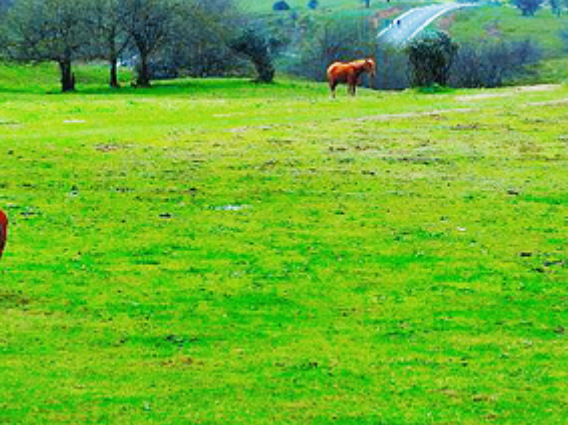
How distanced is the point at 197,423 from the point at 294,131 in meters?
43.3

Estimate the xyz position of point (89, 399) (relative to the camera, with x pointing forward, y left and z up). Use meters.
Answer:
(19.82, 3.05, -2.96)

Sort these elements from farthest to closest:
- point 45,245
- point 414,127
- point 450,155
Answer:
point 414,127
point 450,155
point 45,245

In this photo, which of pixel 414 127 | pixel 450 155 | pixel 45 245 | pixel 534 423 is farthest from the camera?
pixel 414 127

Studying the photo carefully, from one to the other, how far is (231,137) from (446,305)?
1241 inches

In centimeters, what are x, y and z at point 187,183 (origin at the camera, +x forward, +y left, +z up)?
(4457, 347, 108)

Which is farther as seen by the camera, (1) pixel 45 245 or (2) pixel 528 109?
(2) pixel 528 109

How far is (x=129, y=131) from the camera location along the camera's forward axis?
2361 inches

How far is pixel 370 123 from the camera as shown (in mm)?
65944

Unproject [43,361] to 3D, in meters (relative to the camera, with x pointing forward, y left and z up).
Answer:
(22.03, 4.20, -2.61)

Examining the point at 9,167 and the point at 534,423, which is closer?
the point at 534,423

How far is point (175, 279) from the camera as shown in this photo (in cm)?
2998

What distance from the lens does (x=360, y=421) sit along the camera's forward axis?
1895 centimetres

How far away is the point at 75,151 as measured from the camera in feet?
168

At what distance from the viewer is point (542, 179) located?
153 feet

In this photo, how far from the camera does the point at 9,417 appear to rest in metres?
18.8

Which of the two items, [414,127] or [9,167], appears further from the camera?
[414,127]

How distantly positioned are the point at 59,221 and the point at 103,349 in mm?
14092

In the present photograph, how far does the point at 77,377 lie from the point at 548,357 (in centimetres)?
892

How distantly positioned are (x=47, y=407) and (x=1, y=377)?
1928mm

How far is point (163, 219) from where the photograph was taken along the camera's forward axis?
3772 centimetres

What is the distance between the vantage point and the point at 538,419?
19.1m

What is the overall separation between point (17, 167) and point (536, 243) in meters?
20.8
